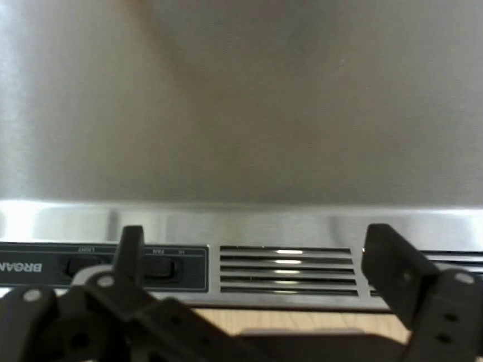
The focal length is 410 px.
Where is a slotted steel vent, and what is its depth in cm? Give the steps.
Position in the image: (261, 270)
Edges: (220, 269), (354, 272)
Apparent span = sqrt((354 - 220)^2 + (272 - 269)^2) = 134 px
True span: about 8.2 cm
Depth = focal length * true span / apparent span = 410 * 8.2 / 134 = 25.1 cm
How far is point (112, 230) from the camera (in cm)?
26.8
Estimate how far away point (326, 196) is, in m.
0.262
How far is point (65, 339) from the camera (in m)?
0.112
